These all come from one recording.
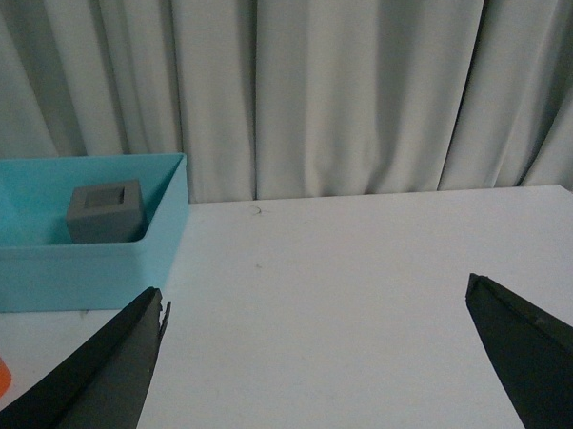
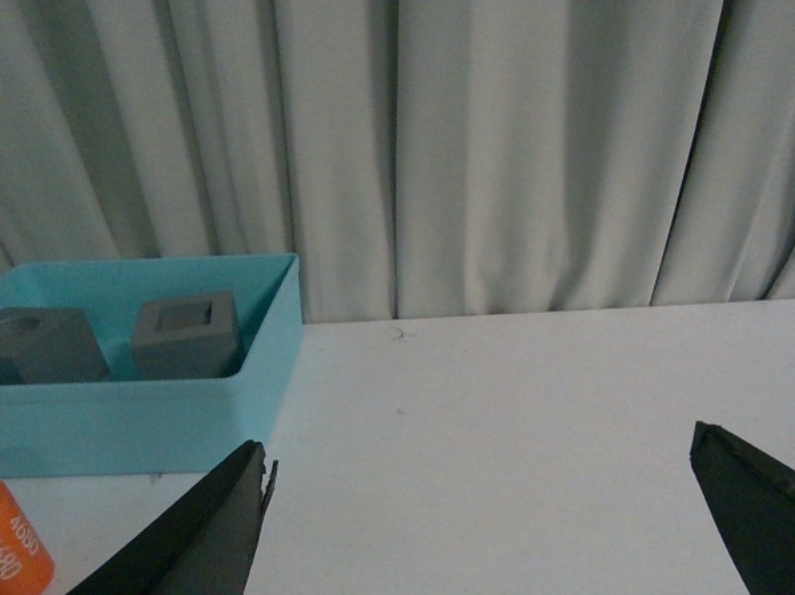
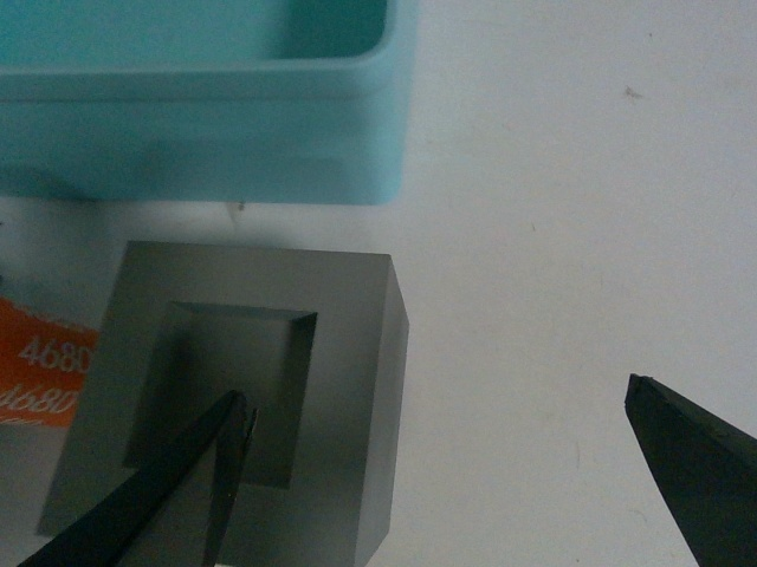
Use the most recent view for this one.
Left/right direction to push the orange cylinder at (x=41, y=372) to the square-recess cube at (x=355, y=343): right.
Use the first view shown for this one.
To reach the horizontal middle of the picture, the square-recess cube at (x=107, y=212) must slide right.
